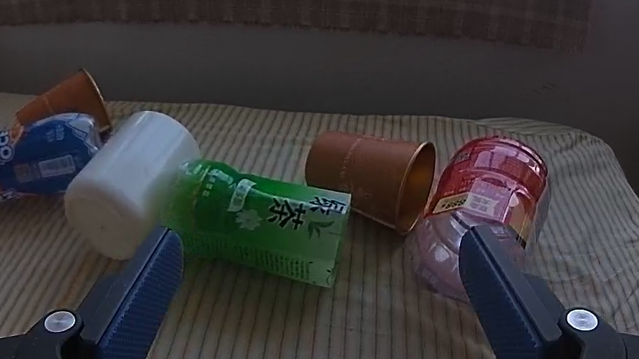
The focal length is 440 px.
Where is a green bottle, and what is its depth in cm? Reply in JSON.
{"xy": [279, 227], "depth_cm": 24.8}
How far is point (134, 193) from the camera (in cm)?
25.1
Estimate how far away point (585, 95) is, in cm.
56.0
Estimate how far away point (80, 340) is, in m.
0.066
